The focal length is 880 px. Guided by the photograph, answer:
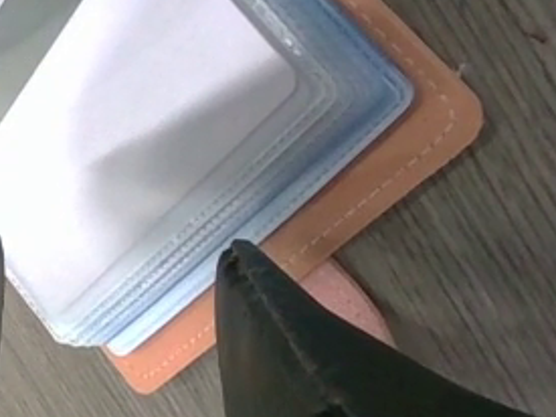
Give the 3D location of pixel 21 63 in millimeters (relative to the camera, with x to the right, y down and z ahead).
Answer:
(-47, -27, 155)

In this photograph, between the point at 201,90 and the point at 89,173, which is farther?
the point at 89,173

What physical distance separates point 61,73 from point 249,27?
0.040 m

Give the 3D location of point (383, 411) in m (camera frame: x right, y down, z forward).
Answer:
(0.009, 0.017, 0.079)

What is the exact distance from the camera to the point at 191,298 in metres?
0.171

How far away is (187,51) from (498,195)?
0.052m

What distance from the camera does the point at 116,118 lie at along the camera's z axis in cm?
14.9

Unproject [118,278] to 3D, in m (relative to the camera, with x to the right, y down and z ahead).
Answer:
(-0.031, 0.014, 0.169)

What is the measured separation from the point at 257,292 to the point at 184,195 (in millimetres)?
41

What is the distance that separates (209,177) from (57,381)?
0.100 m

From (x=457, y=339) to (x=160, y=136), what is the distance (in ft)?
0.196

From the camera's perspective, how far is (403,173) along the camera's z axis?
142 mm

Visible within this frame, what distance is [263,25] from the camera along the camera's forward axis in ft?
0.426

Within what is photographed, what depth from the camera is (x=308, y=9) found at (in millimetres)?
130

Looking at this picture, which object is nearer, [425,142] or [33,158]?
[425,142]

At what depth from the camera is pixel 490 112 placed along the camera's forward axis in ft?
0.439

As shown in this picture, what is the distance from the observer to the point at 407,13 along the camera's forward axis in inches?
5.22

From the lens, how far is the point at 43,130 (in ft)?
0.525

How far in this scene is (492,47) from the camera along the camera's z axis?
12.9 centimetres

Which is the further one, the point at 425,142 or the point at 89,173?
the point at 89,173

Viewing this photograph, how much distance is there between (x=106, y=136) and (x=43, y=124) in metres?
0.015
